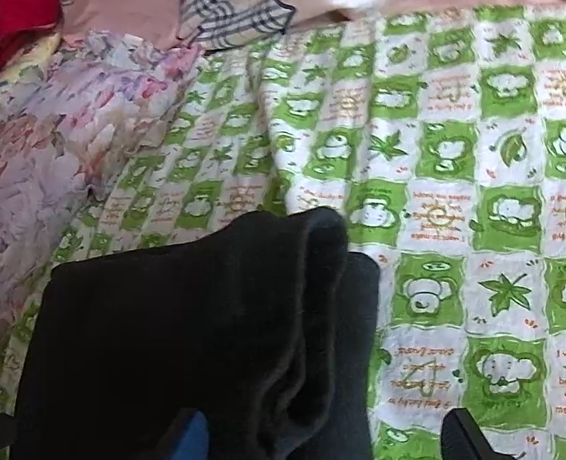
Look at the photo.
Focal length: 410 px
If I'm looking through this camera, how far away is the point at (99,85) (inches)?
18.0 in.
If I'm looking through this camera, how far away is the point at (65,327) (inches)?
9.1 in.
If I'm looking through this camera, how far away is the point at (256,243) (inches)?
6.5 in.
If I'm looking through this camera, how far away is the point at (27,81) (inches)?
19.8 in.
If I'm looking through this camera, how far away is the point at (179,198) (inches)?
13.5 in.
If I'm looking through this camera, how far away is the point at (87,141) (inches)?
17.0 in.
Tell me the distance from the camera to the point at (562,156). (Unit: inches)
8.1 in.
